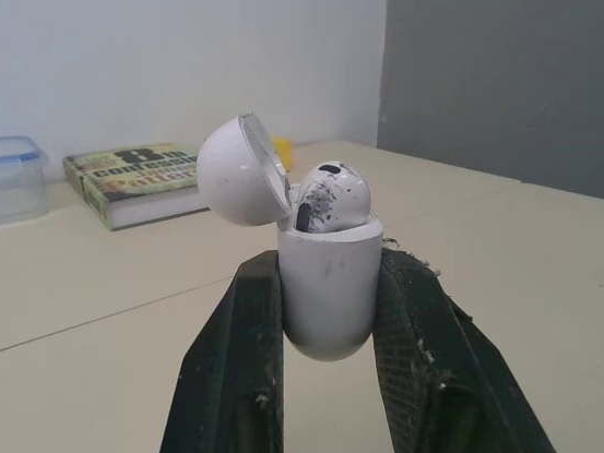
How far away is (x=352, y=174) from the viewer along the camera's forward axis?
8.0 cm

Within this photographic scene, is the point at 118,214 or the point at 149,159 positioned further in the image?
the point at 149,159

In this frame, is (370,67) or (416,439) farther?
(370,67)

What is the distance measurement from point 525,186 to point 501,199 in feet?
0.329

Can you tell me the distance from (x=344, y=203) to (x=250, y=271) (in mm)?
21

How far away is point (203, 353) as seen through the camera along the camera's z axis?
0.213ft

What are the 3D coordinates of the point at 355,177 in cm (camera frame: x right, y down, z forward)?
(1.0, -0.9, 8.0)

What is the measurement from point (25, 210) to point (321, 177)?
1.596 ft

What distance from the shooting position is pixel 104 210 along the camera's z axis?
1.444ft

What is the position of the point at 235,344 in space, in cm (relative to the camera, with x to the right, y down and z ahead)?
(-1.0, 1.8, 6.4)

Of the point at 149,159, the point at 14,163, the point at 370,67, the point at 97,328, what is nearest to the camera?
the point at 97,328

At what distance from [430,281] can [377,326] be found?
0.015 meters

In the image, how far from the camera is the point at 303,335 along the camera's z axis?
81mm

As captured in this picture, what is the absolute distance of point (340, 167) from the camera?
81mm

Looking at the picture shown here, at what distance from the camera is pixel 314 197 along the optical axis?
0.255 feet

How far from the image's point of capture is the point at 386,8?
867 mm

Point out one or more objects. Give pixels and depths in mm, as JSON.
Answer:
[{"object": "white earbud case", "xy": [324, 284], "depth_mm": 77}]

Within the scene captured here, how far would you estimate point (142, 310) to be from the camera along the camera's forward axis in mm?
301
